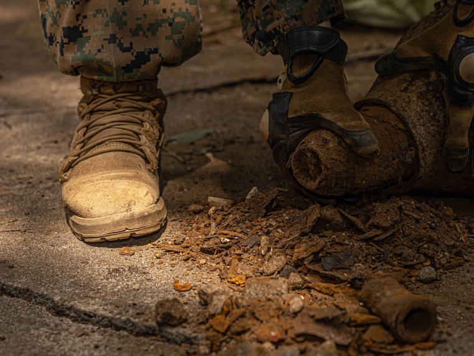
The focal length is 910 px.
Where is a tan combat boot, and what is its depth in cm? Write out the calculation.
Pixel: (116, 162)
Opposite edges: (107, 239), (124, 82)
Size in the image = sqrt((124 - 107)^2 + (239 - 82)^2) = 158 px
Physical size: about 17.8 cm
Depth = focal length * physical size / size in the image = 910 * 17.8 / 158 = 102.5 cm
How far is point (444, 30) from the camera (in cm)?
97.9
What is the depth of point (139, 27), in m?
1.05
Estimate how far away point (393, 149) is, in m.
0.97
